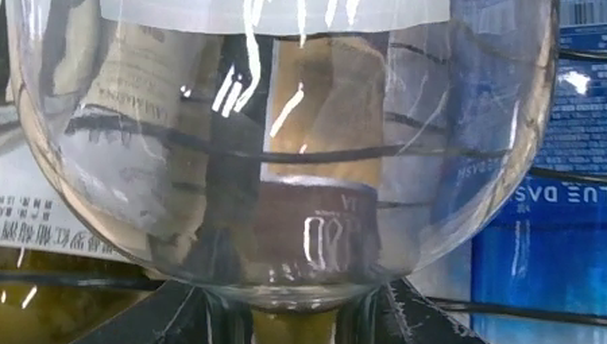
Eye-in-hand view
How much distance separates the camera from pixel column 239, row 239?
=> Maybe 9.3 cm.
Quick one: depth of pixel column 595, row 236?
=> Roughly 18.8 cm.
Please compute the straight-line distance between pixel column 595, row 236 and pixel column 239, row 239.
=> About 14.4 cm.
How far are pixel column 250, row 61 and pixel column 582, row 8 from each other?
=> They're about 16.5 cm apart.
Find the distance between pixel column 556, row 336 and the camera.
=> 18.7 cm or so.
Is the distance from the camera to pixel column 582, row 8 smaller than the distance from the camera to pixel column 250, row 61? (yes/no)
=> No.
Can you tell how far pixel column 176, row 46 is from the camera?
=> Depth: 9.1 cm.
